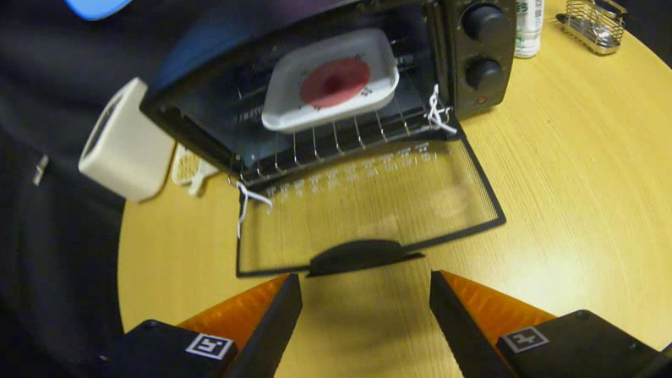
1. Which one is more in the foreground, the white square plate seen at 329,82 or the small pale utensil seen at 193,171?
the white square plate
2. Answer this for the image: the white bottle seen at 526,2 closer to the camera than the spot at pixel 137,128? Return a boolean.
true
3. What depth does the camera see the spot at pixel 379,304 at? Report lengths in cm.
24.9 centimeters
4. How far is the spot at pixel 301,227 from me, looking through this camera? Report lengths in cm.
30.8 centimeters
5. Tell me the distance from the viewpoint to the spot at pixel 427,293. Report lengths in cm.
23.6 centimeters
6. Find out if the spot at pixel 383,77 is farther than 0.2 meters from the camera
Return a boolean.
true
